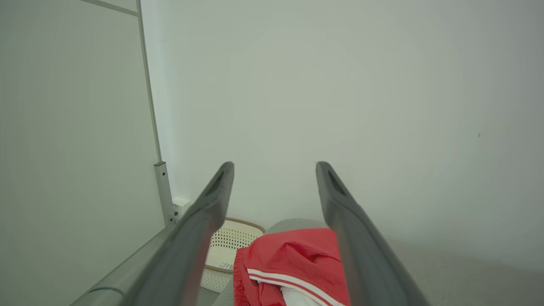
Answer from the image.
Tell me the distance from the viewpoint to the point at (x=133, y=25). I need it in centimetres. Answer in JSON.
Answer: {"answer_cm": 66.6}
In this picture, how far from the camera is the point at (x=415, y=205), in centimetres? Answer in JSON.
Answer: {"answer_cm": 54.5}
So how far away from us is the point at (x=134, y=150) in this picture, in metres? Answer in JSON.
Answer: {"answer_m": 0.715}
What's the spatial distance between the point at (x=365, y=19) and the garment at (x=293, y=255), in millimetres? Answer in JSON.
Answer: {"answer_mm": 559}
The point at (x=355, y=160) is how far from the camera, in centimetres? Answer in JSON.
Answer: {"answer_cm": 58.8}
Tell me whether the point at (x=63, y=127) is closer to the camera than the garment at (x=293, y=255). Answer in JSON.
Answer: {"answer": false}
